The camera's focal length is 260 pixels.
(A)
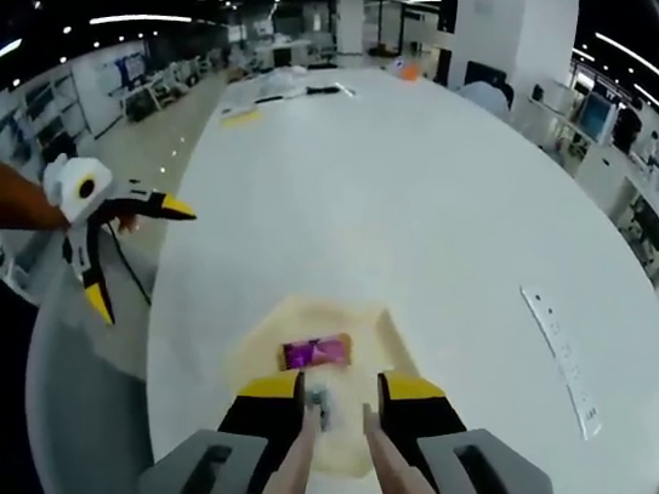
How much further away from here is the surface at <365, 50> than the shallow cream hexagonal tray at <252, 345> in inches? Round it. 175 inches behind.
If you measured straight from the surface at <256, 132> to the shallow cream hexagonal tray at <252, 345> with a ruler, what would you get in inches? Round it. Roughly 26 inches in a straight line.
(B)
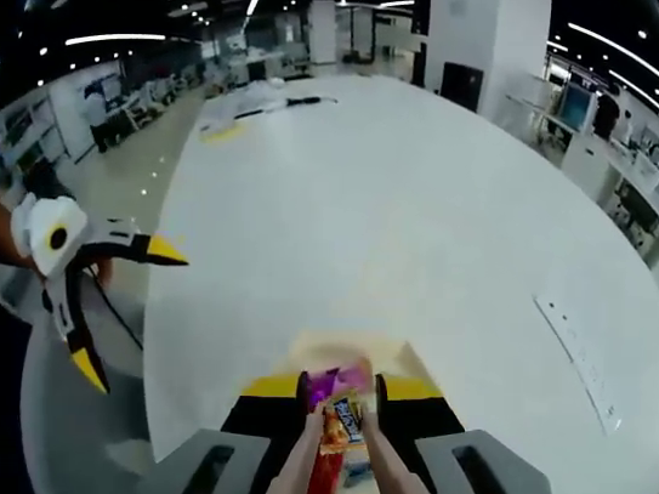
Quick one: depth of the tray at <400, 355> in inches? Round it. It's roughly 10 inches from the lens.
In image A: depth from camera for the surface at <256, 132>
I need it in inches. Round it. Roughly 28 inches.
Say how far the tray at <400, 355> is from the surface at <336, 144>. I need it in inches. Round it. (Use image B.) Around 22 inches.
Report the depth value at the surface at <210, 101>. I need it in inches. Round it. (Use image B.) 47 inches.
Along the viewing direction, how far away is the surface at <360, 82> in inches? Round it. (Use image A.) Looks like 44 inches.
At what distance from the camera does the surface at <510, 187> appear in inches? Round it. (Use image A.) Roughly 20 inches from the viewpoint.
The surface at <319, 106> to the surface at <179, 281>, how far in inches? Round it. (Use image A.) Somewhere around 30 inches.
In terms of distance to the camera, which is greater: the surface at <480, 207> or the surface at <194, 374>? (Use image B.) That's the surface at <480, 207>.
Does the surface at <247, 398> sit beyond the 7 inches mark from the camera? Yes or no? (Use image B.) No
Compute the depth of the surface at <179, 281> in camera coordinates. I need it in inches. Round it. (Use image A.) Its depth is about 14 inches.
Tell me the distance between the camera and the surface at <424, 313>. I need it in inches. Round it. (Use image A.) Somewhere near 12 inches.
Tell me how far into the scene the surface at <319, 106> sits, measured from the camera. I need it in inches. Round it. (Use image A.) Estimated at 33 inches.
